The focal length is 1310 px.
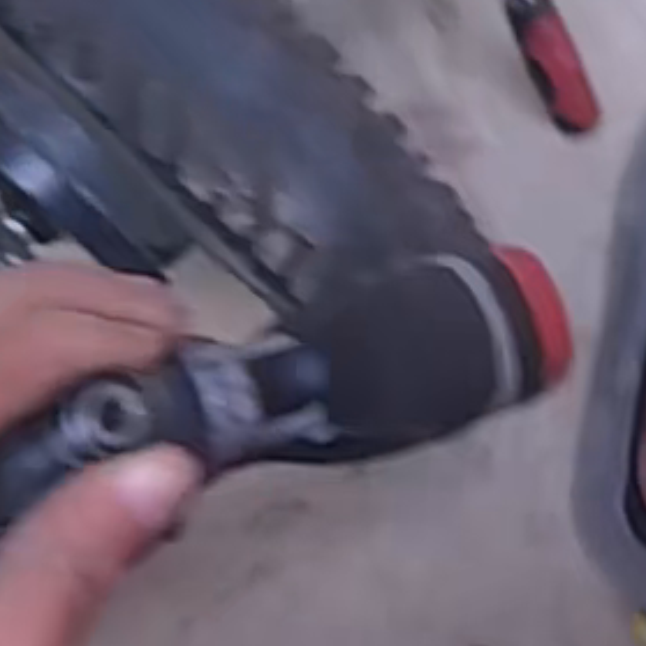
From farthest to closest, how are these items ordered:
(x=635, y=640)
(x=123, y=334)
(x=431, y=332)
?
(x=635, y=640) > (x=431, y=332) > (x=123, y=334)

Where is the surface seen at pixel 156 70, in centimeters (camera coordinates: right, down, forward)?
(-4.8, -7.3, 37.8)

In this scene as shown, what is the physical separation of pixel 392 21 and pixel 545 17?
0.110m

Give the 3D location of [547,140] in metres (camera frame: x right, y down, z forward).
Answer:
(0.128, -0.105, 0.751)

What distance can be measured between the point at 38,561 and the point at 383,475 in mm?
490

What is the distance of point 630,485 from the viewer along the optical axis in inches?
26.90

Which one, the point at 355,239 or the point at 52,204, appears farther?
the point at 52,204

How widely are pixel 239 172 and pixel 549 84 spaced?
13.97 inches

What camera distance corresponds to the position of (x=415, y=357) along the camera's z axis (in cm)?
35.4

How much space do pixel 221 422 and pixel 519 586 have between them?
467 millimetres

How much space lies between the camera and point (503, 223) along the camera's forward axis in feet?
2.502

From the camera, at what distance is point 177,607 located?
2.327 feet

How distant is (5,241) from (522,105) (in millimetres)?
339

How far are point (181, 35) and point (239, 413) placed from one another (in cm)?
13.9

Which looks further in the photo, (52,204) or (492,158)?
(492,158)

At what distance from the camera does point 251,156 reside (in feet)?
1.273

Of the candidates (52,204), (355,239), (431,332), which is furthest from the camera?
(52,204)

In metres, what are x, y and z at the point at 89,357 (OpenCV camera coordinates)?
(-0.042, 0.006, 0.232)

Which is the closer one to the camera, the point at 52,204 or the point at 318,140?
the point at 318,140

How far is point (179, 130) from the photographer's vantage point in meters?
0.387

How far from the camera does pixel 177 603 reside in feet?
2.325

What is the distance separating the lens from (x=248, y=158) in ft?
1.274

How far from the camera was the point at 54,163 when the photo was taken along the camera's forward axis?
509mm
